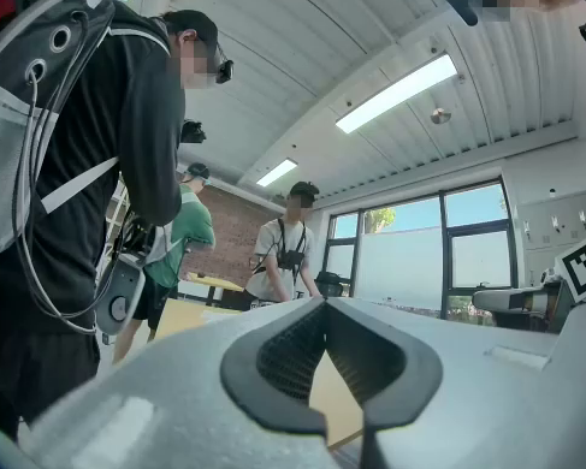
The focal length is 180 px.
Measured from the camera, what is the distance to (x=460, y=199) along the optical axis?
1.99 metres

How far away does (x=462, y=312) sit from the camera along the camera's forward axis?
1.68 metres

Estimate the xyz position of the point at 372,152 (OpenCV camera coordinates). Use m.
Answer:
(1.143, -1.195, 2.297)

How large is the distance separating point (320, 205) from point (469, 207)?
307.9cm

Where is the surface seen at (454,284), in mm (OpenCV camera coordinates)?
(2094, 750, 1855)

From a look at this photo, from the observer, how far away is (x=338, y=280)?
8.779 feet

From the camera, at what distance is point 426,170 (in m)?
2.15

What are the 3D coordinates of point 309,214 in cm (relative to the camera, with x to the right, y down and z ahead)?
(43.7, -52.1, 474.0)

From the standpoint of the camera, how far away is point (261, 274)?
1208 mm

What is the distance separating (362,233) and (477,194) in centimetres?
215.1

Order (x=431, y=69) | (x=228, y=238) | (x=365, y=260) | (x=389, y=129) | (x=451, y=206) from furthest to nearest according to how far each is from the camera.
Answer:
(x=228, y=238) > (x=365, y=260) > (x=451, y=206) > (x=389, y=129) > (x=431, y=69)

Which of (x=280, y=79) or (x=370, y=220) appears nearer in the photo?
(x=280, y=79)

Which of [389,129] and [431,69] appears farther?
[389,129]

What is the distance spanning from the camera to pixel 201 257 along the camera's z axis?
3.88m

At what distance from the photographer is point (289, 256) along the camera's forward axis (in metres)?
1.18

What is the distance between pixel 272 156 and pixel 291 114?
933 mm

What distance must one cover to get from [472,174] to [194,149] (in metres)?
4.77

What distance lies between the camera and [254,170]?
330.2 centimetres

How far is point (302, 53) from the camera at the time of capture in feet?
3.87

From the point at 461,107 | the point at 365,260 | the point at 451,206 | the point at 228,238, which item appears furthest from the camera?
the point at 228,238

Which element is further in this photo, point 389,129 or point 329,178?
point 329,178

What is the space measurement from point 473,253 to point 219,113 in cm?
397.3

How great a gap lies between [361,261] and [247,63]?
3507 mm
